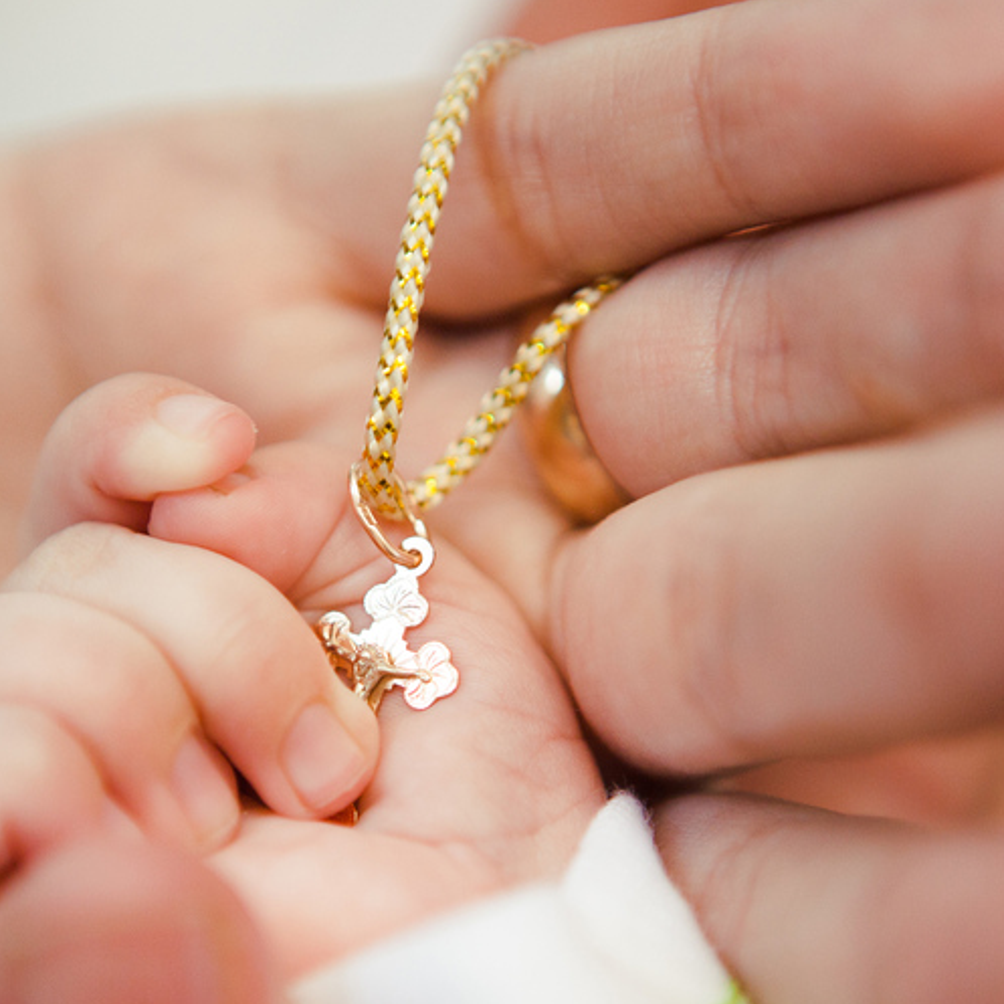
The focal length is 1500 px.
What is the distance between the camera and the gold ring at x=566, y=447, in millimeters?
93
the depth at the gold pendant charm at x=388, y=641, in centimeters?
8.5
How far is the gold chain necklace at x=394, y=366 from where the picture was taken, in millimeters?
87
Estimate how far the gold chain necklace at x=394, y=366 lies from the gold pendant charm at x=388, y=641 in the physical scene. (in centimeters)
1.6
